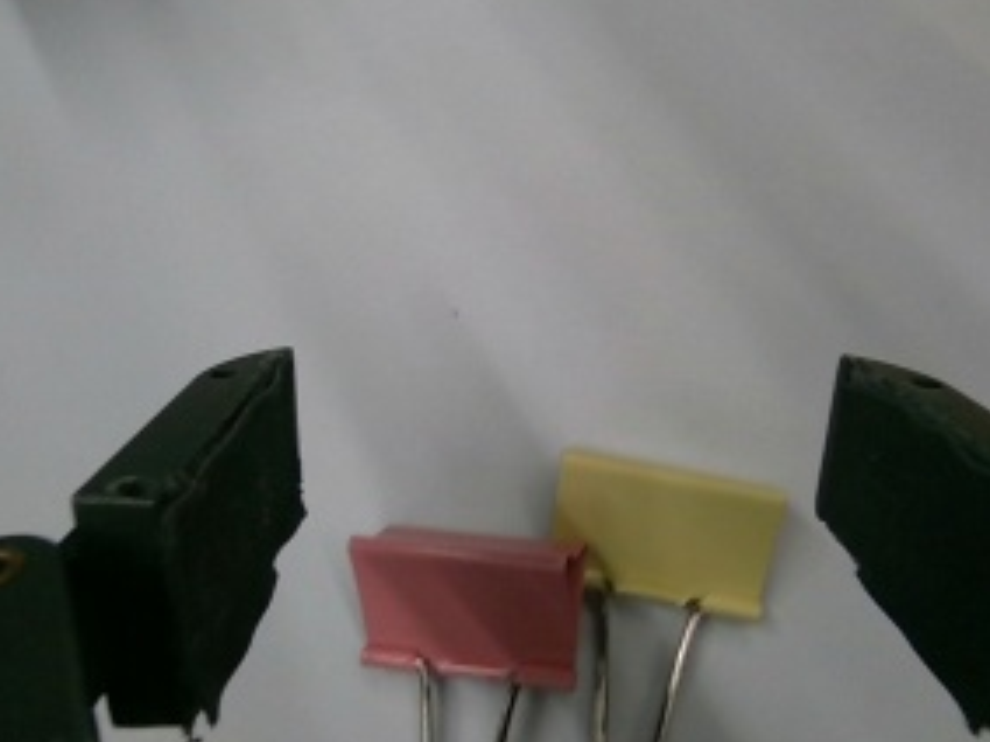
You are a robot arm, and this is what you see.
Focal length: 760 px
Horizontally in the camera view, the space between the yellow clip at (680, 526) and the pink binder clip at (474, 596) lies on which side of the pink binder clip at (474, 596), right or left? Right
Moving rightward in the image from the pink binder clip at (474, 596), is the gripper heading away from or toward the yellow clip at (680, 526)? Toward
